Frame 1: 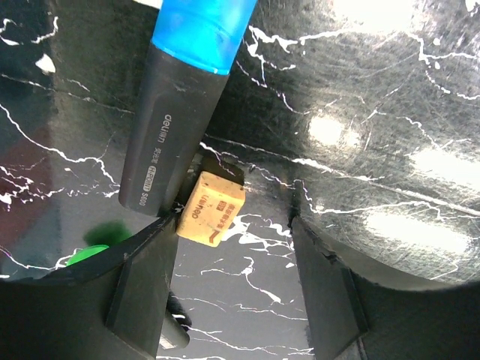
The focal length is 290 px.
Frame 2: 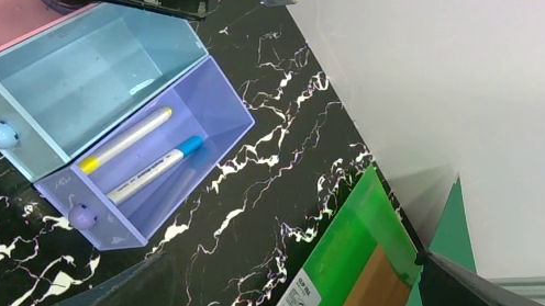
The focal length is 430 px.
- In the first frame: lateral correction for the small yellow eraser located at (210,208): Left
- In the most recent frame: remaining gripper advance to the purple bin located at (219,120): 26.5 cm
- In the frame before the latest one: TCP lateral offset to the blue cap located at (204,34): Left 0.9 cm
